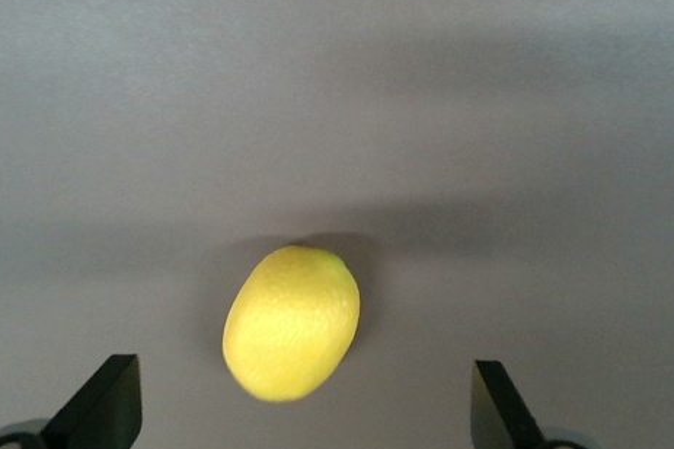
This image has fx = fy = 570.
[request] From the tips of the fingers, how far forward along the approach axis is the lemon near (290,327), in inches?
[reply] 3.9 inches
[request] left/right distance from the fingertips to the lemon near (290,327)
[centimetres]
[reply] left: 1.4 centimetres
